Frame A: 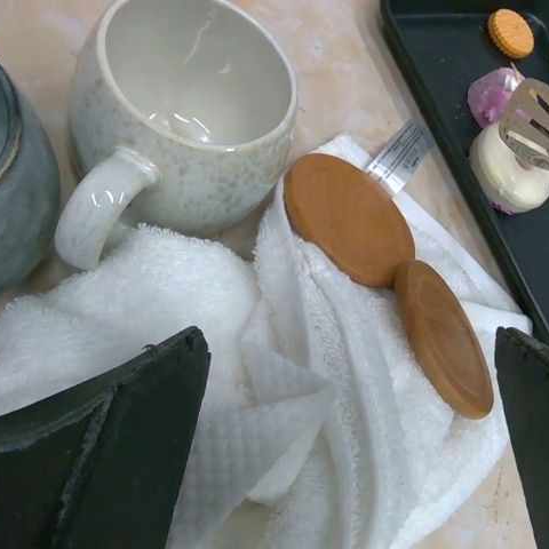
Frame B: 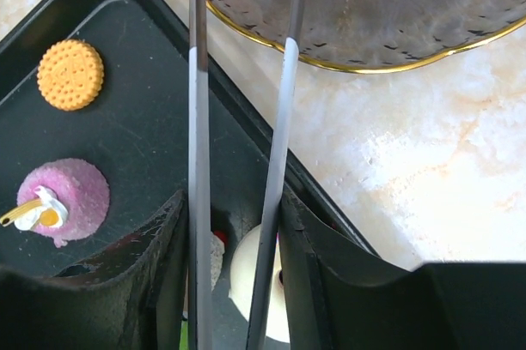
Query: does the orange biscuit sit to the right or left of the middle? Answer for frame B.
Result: Left
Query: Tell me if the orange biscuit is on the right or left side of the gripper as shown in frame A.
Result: Right
